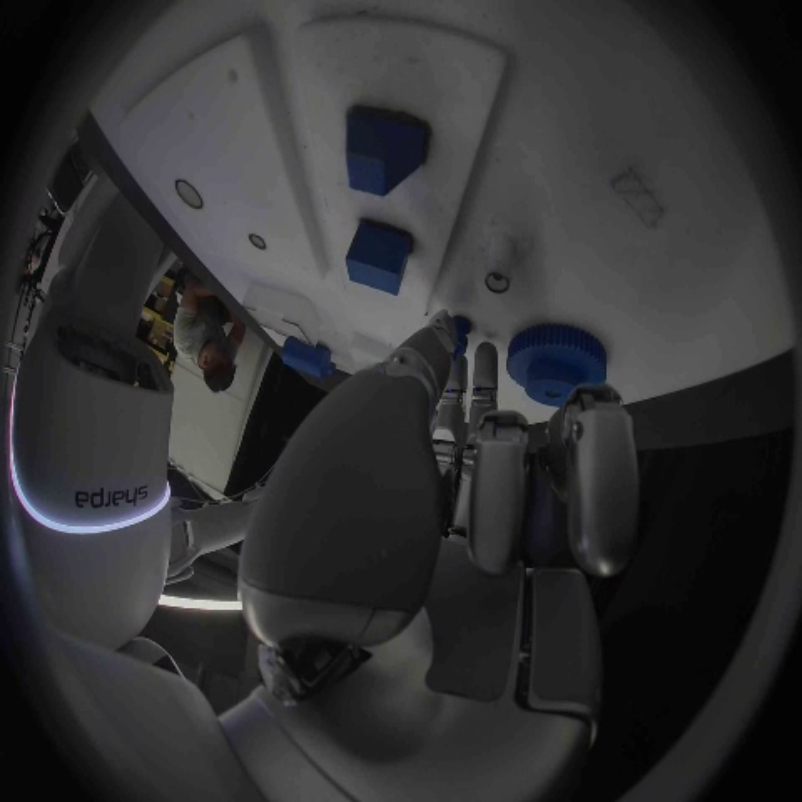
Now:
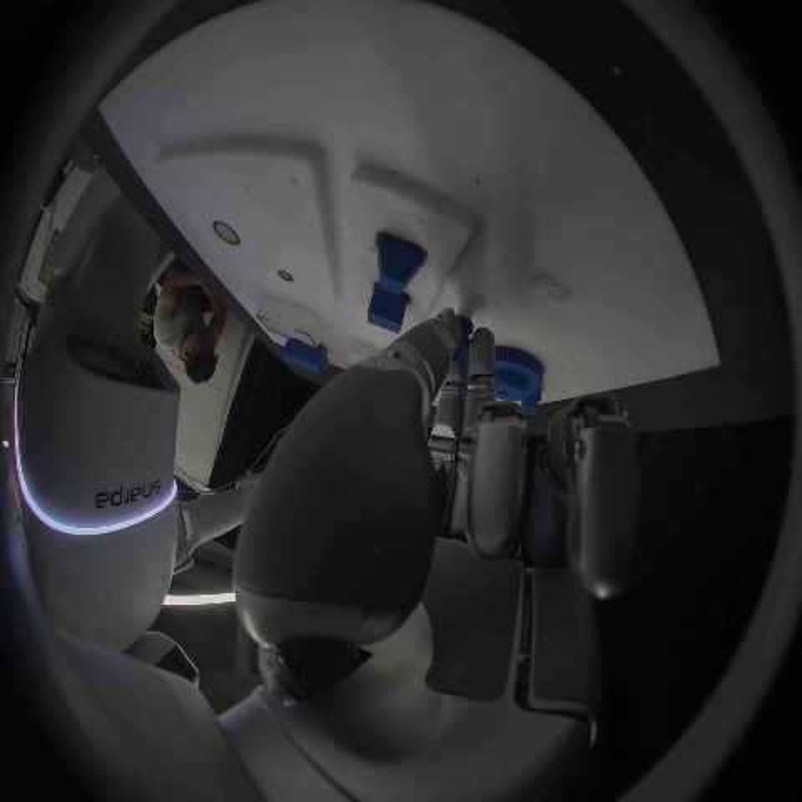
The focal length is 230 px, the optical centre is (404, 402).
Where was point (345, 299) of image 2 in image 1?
[333, 270]
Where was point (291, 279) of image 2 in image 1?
[264, 246]
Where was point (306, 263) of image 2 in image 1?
[273, 212]
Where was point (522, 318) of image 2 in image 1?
[587, 267]
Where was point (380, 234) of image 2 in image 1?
[350, 112]
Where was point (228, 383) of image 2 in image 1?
[246, 393]
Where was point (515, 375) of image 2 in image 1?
[566, 364]
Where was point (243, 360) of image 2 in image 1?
[262, 371]
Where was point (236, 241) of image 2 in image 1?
[199, 203]
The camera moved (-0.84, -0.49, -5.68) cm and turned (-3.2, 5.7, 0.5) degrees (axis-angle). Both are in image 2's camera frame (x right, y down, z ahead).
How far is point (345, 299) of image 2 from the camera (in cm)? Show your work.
Match in image 1: (333, 270)
Lens distortion: too large to triangulate
Depth by eye ~ 17.9 cm
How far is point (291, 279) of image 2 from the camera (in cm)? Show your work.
Match in image 1: (264, 246)
Lens distortion: too large to triangulate
Depth by eye ~ 15.3 cm
